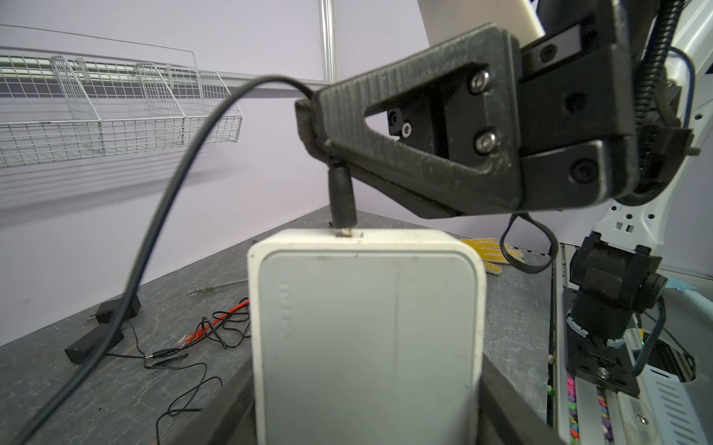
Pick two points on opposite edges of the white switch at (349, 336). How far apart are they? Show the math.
True span ≈ 7.1 cm
Edge pixels: (251, 336), (484, 336)
Span in the image = 484 - 251 = 233 px
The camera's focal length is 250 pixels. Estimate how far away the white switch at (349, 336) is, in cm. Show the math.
Depth = focal length * true span / span in the image = 250 * 7.1 / 233 = 7.6 cm
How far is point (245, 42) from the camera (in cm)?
62.9
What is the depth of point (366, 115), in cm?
8.2
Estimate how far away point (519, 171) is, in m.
0.09
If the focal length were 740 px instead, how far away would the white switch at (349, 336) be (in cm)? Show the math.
Depth = focal length * true span / span in the image = 740 * 7.1 / 233 = 22.5 cm
